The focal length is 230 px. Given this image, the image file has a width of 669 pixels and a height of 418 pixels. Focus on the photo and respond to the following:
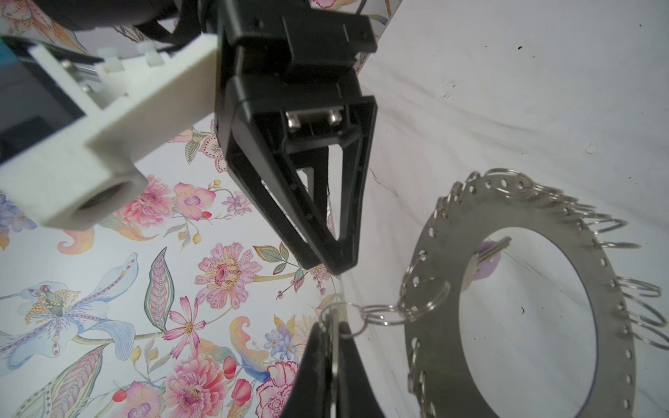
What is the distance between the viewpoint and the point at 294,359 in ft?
1.85

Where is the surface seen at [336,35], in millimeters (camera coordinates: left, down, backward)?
(-2, -64, -96)

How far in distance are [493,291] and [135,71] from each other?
15.45 inches

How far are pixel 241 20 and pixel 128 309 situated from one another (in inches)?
23.71

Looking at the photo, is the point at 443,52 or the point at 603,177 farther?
the point at 443,52

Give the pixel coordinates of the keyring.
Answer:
(499,206)

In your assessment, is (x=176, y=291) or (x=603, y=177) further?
(x=176, y=291)

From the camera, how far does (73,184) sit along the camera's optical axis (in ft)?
0.26

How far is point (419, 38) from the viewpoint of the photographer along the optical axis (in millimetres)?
453

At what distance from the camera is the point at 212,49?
0.315 ft

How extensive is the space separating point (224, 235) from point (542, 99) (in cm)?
65.5

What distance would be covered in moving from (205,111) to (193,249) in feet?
1.78

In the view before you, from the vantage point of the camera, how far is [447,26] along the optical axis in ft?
1.31

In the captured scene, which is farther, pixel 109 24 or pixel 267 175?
pixel 109 24

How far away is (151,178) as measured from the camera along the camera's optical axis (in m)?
0.59

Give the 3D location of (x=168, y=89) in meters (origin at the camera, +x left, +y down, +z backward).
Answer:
(0.064, -0.042, -0.093)

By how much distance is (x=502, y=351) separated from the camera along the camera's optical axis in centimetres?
29.1

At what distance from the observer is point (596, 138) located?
233mm
